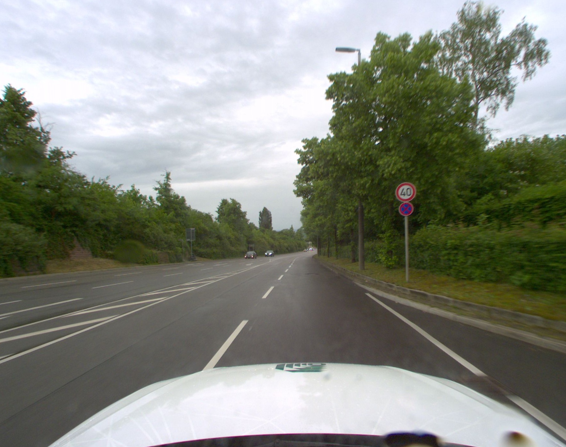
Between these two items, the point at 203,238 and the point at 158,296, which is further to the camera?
the point at 203,238

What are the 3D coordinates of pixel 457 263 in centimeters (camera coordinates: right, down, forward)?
(480, 109, 818)

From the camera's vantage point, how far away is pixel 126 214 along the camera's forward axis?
32.5m

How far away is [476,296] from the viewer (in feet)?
20.6

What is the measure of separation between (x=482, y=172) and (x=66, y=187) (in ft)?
86.7

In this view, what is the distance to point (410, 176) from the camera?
1163 centimetres

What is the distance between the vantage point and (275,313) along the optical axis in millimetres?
7132

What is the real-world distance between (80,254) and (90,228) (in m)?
3.00

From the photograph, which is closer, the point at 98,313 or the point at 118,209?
the point at 98,313

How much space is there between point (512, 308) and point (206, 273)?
59.8ft

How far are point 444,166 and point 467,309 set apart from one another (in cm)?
645

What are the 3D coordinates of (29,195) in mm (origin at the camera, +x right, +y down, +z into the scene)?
(-17861, -1877, 22866)

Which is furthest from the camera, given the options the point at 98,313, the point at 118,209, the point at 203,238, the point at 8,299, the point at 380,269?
the point at 203,238

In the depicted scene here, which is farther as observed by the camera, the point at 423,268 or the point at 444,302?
the point at 423,268

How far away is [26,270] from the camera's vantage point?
59.2 ft

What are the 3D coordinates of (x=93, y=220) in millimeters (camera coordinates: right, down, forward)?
(-16615, -167, 28144)

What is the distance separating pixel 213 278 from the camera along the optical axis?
1686 cm

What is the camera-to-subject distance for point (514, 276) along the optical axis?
607 cm

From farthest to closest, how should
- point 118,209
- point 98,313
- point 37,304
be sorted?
1. point 118,209
2. point 37,304
3. point 98,313

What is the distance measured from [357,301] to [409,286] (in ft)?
5.36

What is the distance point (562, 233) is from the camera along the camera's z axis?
17.3ft

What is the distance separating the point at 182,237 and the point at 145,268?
52.2 feet

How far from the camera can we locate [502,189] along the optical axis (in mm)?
14652
